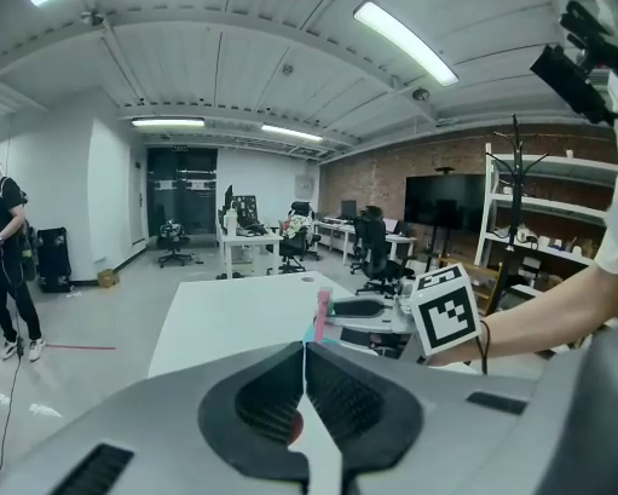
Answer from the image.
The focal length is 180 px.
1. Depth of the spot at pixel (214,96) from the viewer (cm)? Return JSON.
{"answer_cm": 235.6}
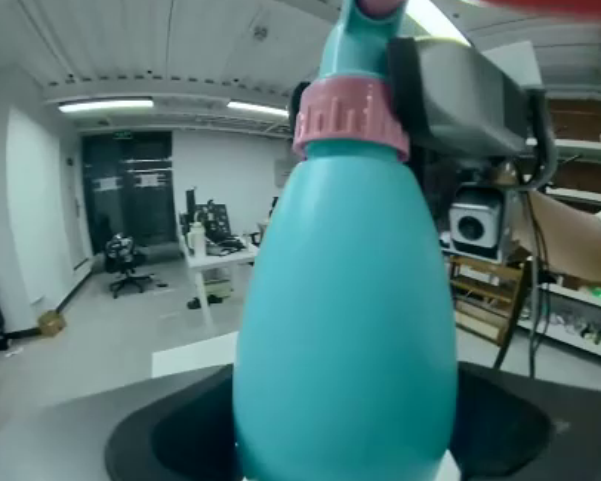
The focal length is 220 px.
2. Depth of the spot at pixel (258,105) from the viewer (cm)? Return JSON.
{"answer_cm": 312.7}
